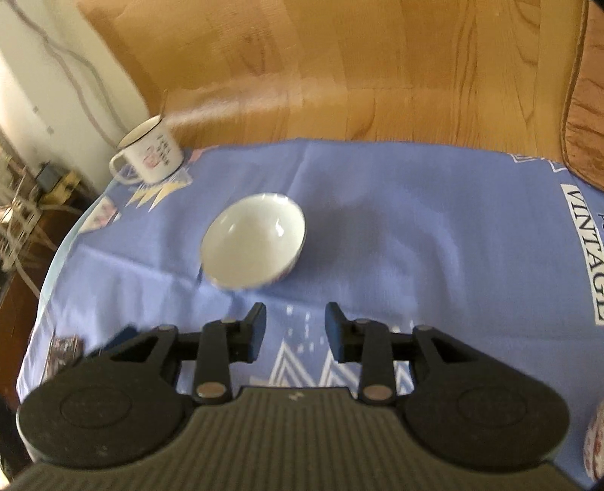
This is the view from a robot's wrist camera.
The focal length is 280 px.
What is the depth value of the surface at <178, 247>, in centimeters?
29.9

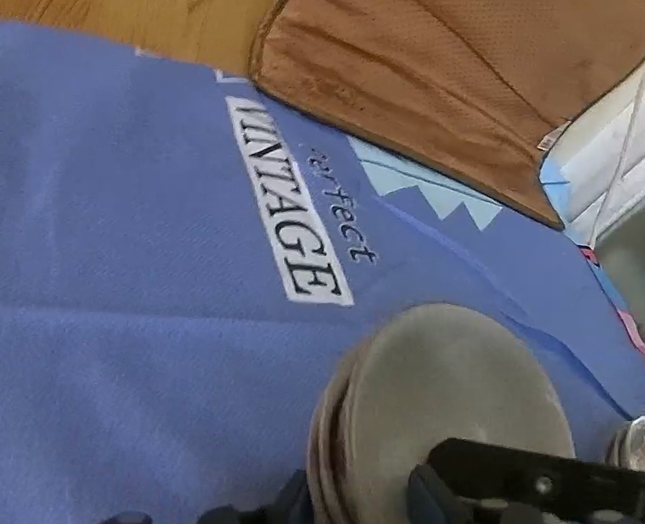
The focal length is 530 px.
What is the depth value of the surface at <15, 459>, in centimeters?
11.9

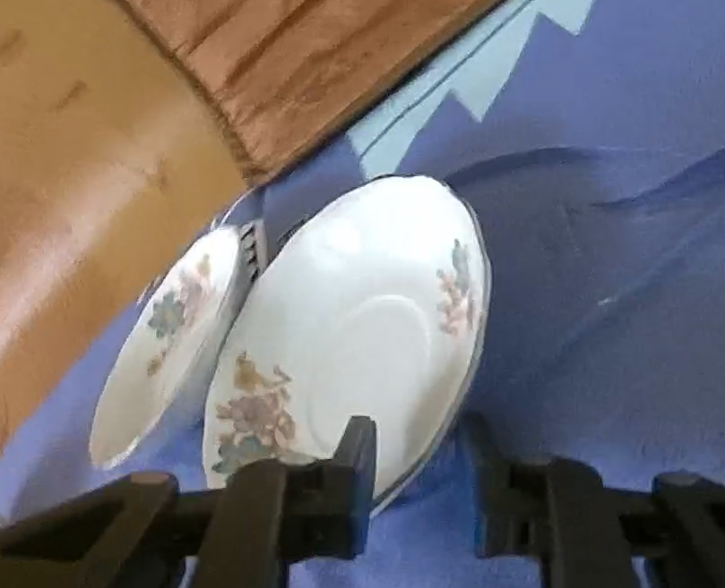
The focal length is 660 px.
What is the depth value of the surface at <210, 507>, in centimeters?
8.4

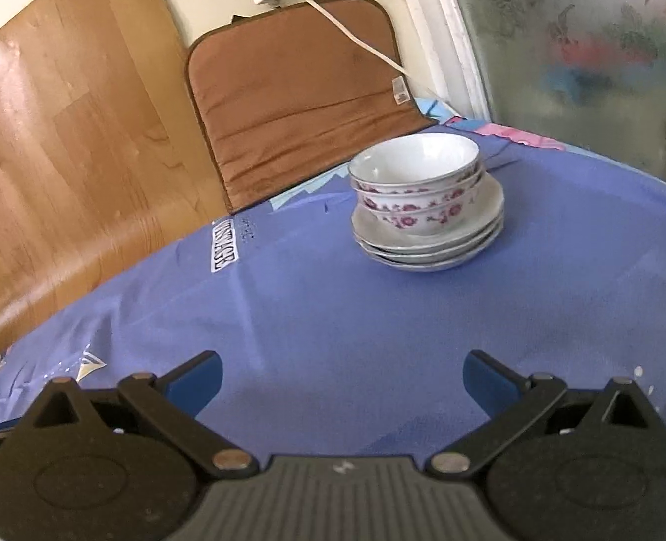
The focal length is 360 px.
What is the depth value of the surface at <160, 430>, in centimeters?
6.4

